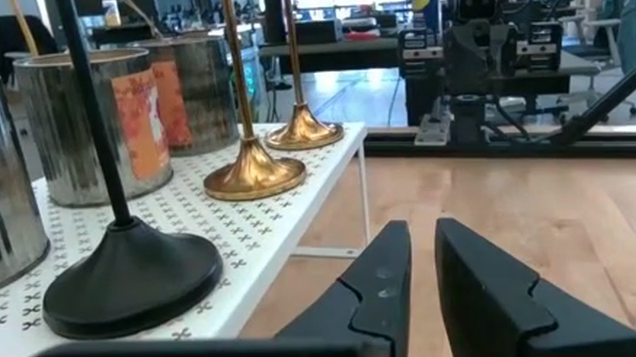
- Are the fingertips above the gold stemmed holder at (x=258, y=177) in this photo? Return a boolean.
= False
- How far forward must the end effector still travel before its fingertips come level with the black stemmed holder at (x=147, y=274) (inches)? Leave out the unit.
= 2.3
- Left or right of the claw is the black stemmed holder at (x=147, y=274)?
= left
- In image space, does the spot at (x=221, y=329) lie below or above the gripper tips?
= Below
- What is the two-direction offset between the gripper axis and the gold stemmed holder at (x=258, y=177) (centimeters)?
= left: 8.2, down: 5.8
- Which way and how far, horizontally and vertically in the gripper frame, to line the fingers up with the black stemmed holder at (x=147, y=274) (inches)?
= left: 3.9, down: 2.0
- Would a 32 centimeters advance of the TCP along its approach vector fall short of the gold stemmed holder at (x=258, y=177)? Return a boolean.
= False
